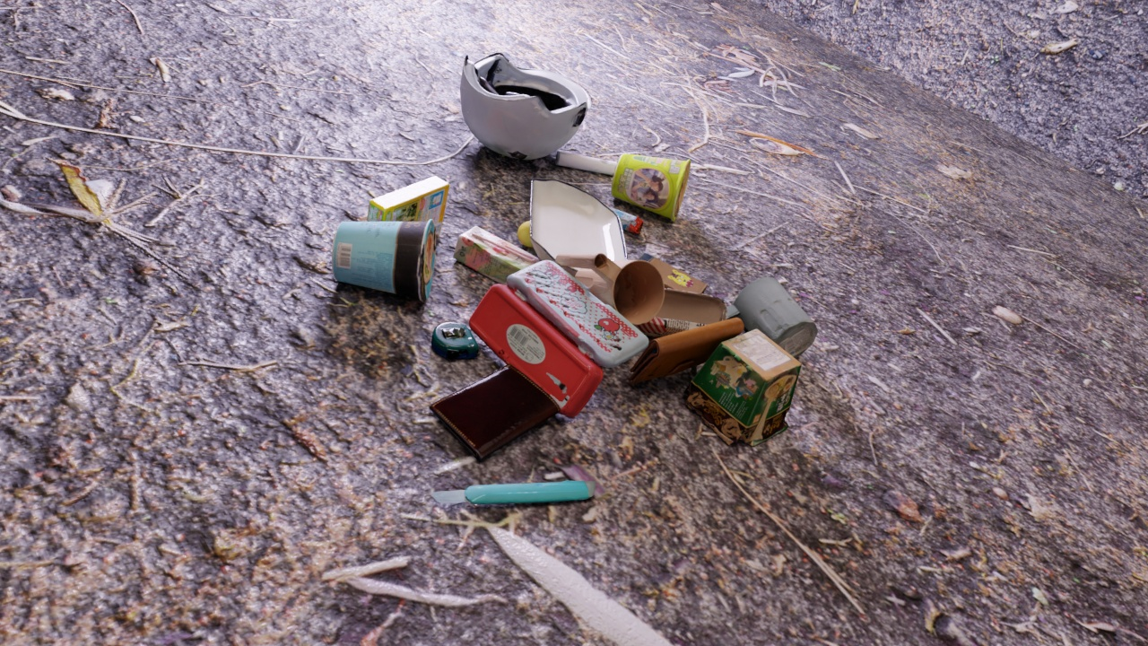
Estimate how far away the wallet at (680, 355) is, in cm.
106.5
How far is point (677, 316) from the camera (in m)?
1.123
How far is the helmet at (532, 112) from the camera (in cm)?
150.6
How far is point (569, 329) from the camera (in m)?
0.988
